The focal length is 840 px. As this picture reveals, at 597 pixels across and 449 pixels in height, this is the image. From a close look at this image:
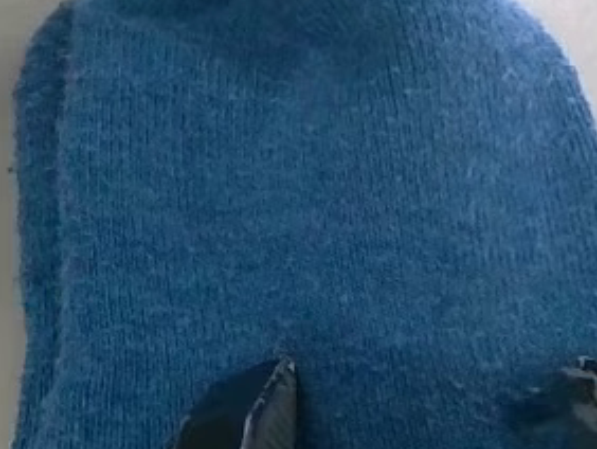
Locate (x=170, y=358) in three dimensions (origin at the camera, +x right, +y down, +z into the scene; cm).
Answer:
(-1.5, 1.6, 9.9)

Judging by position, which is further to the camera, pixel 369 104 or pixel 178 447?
pixel 369 104

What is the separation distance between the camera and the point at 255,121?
11.9 cm

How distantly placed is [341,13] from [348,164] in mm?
23

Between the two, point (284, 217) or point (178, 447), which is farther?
point (284, 217)

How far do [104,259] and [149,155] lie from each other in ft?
0.06

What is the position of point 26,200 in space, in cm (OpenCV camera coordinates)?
(-3.6, -0.3, 11.5)

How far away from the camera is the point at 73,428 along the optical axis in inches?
3.57

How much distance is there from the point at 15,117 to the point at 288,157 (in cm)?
4.9

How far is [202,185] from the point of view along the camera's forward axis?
11.4 centimetres

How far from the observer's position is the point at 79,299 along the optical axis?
0.10 m

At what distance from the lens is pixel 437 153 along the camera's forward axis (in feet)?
0.36

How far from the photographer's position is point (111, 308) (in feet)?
0.33

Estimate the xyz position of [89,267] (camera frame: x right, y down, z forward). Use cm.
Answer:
(-2.6, 0.6, 10.4)

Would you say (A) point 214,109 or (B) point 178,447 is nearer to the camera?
(B) point 178,447

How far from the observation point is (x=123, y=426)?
92mm

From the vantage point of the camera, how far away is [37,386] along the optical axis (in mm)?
102

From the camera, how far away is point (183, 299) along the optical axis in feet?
0.34

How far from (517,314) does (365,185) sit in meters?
0.03
